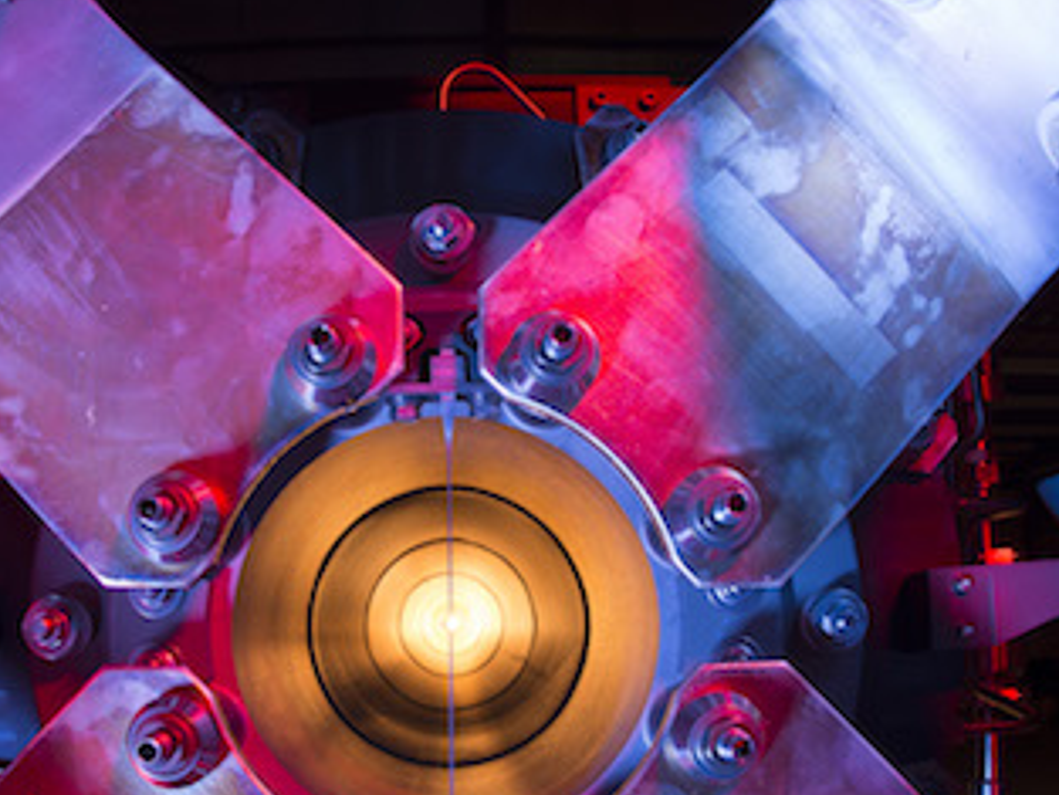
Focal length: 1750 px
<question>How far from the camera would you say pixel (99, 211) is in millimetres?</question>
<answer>656</answer>
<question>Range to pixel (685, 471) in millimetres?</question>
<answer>662</answer>
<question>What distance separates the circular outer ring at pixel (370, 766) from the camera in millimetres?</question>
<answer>756</answer>
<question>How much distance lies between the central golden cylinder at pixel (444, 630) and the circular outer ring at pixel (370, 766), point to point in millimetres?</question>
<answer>77</answer>
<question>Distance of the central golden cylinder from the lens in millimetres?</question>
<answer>799</answer>
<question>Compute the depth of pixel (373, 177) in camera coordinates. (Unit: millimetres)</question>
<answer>830</answer>
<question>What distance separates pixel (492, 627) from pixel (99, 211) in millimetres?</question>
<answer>267</answer>
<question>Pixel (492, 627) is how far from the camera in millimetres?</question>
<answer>796</answer>
